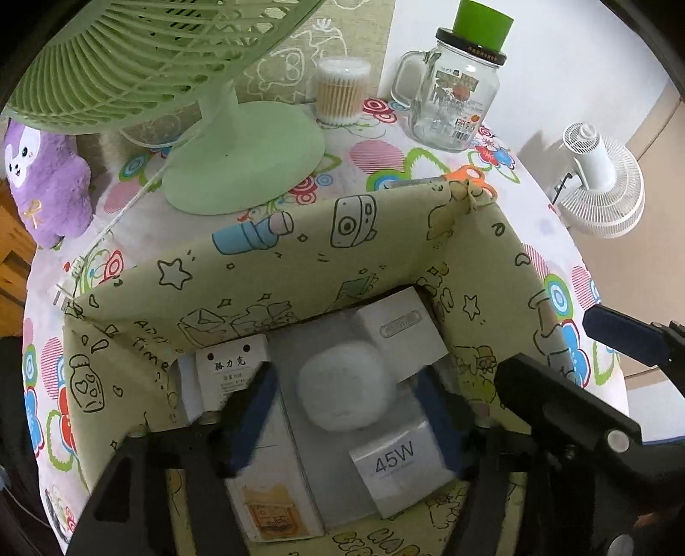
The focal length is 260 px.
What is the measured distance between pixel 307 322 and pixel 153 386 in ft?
0.336

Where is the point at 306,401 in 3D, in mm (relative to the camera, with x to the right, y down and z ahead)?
(-21, 55, 132)

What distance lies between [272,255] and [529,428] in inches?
5.29

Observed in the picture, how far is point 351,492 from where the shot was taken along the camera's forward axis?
0.125 metres

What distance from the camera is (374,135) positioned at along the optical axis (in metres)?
0.251

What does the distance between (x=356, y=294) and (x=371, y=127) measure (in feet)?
0.751

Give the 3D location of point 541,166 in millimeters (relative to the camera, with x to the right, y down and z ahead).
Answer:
(598, -404, 557)

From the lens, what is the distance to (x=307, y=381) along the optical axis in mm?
135

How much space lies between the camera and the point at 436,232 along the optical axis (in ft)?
0.359

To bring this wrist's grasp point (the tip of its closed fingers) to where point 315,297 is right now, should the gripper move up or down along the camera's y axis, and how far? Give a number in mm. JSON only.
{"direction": "up", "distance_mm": 35}

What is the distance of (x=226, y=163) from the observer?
7.63 inches

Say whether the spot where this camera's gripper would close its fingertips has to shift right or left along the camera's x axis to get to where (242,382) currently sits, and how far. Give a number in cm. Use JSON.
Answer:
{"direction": "left", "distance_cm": 5.4}

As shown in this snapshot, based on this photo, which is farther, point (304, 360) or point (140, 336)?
point (304, 360)

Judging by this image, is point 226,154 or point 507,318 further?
point 226,154

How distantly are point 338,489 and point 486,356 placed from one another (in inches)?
4.45

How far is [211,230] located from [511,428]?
0.810 ft

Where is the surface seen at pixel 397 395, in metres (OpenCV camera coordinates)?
(0.033, 0.060, 0.153)

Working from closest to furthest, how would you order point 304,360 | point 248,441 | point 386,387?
1. point 248,441
2. point 386,387
3. point 304,360

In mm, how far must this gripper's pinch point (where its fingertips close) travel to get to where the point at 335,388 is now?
14

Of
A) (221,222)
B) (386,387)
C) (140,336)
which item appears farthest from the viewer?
(221,222)

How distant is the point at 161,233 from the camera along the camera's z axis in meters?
0.187

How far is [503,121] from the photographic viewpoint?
1.260 feet

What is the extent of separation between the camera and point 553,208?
24.9 centimetres

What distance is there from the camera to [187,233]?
189 mm

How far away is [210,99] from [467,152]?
0.284 metres

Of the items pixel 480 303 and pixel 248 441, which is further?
pixel 480 303

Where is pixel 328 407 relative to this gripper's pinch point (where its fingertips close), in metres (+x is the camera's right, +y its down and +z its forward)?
(-0.009, 0.023, 0.000)
